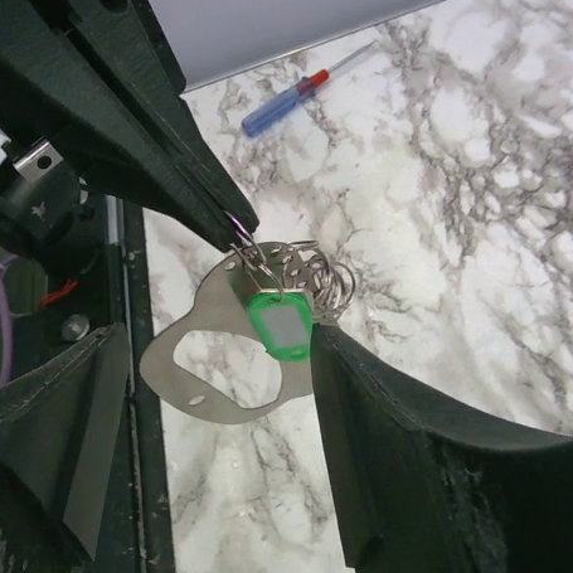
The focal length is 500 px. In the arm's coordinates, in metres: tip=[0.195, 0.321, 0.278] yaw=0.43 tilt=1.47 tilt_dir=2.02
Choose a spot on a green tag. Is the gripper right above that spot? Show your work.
Green tag: at (280, 317)
Where the gripper would land: (317, 494)
Gap right in the picture ≈ 0.017 m (measured parallel to the ground, though from here the point appears left of the landing spot)
Gap up in the picture ≈ 0.018 m
Picture right, in the arm's axes = (cos(yaw), sin(yaw)) = (cos(0.43), sin(0.43)) = (0.909, 0.417)
Picture up, in the arm's axes = (-sin(yaw), cos(yaw)) = (-0.417, 0.909)
Move = gap right × picture right + gap up × picture up = 0.017 × (0.909, 0.417) + 0.018 × (-0.417, 0.909) = (0.008, 0.023) m
Goal = tip + move = (0.195, 0.321) + (0.008, 0.023) = (0.203, 0.344) m
Length of the move = √(0.008² + 0.023²) = 0.024 m
Lined up (within 0.02 m)? 0.024 ≥ 0.02, so no
